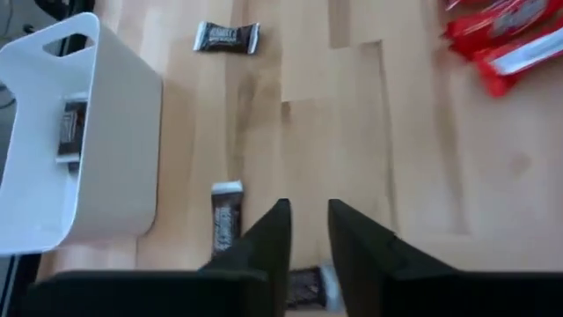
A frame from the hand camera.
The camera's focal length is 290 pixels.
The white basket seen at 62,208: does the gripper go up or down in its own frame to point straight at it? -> down
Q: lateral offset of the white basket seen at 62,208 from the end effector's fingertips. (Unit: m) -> 0.248 m to the left
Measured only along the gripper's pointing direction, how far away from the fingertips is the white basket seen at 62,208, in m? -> 0.168 m
